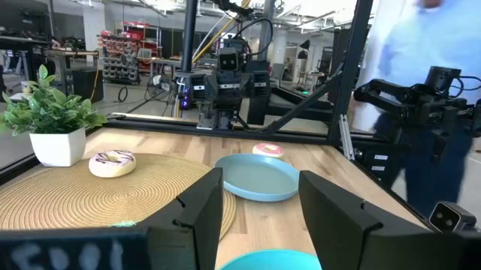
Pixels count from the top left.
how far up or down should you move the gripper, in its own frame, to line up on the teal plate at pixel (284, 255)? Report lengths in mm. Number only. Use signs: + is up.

-163

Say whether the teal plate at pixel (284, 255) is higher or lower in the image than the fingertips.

lower

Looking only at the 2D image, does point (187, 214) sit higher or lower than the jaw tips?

lower

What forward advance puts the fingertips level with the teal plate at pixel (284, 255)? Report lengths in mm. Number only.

114

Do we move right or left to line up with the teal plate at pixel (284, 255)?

right

